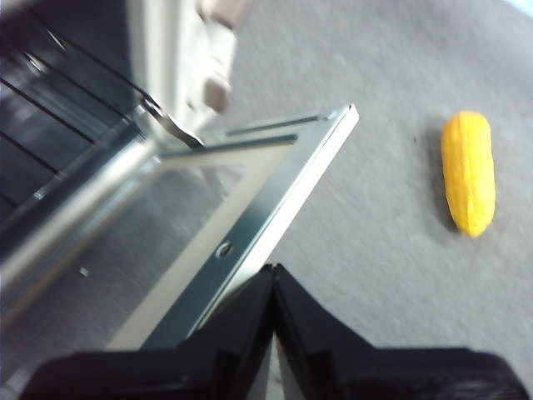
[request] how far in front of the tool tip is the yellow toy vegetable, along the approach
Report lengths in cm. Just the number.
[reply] 25.6
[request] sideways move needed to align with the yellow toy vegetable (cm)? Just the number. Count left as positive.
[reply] -18.3
